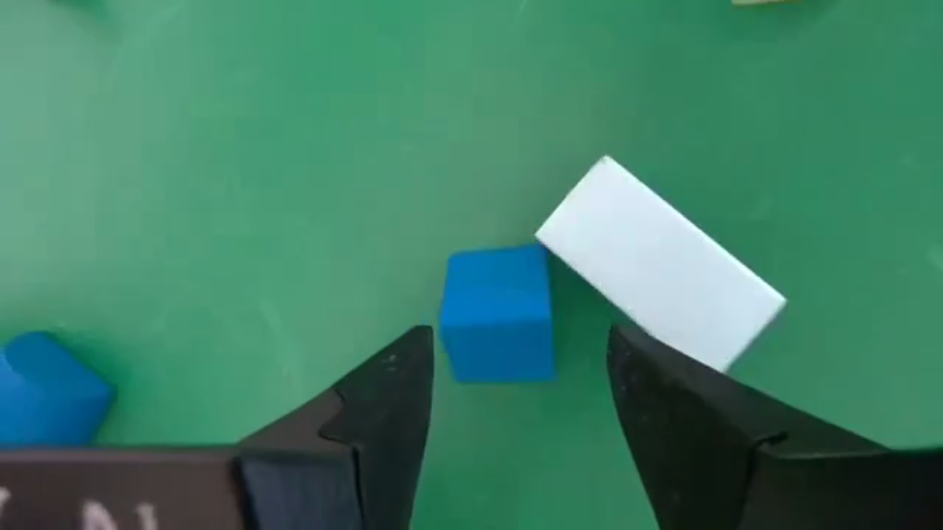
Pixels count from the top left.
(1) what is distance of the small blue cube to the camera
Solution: 0.12 meters
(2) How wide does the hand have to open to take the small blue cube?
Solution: 0.03 meters
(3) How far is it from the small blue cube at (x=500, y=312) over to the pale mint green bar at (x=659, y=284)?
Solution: 0.04 meters
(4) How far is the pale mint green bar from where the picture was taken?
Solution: 0.13 meters
